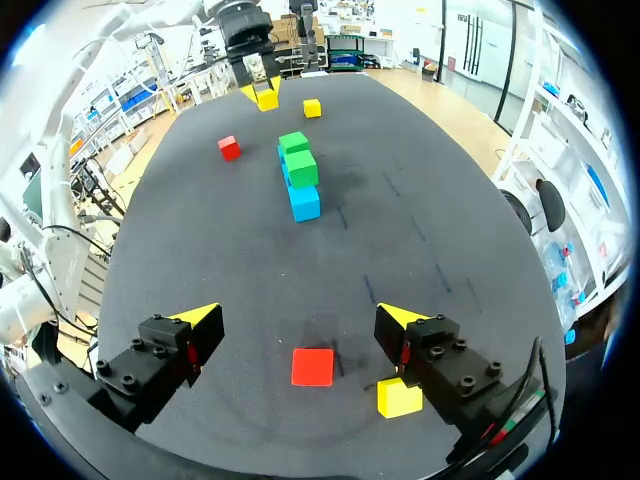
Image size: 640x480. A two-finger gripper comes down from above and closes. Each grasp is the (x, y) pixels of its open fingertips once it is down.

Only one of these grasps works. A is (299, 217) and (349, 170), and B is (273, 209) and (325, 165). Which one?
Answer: B

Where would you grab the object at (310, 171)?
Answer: [[278, 192], [327, 181]]

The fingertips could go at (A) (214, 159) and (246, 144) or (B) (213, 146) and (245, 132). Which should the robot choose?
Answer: A

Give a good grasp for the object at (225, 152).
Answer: [[217, 157], [244, 146]]

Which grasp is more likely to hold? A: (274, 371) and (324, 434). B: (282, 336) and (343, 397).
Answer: B

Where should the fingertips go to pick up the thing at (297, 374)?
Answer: [[284, 365], [344, 365]]

